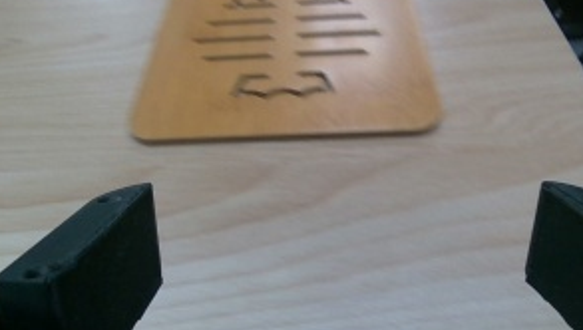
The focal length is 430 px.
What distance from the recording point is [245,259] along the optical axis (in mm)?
157

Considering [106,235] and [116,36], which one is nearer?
[106,235]

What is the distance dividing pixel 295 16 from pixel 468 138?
0.115 meters

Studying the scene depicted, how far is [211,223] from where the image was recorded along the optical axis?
16.7 cm

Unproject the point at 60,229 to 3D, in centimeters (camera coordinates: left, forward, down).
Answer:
(4.0, 7.7, 1.1)

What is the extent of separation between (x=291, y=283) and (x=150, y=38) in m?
0.164

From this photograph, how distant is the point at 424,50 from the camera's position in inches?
8.36

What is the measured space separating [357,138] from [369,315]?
7.7 cm

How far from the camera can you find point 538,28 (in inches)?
8.76

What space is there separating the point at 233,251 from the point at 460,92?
0.412 feet

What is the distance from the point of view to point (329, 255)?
0.507ft

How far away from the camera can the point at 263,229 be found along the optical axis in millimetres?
163

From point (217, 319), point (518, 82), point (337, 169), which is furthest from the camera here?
point (518, 82)

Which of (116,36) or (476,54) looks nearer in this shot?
(476,54)

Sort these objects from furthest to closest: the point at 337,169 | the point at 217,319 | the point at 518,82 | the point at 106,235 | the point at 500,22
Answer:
the point at 500,22 → the point at 518,82 → the point at 337,169 → the point at 217,319 → the point at 106,235

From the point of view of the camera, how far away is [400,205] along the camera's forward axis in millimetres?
165

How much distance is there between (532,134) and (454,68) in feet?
0.163

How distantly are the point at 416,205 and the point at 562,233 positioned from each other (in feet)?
0.267

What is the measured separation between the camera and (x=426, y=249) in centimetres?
15.3

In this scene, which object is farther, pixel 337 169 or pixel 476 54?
pixel 476 54

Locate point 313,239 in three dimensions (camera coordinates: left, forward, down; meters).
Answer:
(-0.008, 0.159, 0.028)

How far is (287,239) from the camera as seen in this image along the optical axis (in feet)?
0.525

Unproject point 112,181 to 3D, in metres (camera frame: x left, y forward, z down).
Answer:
(0.075, 0.183, 0.007)
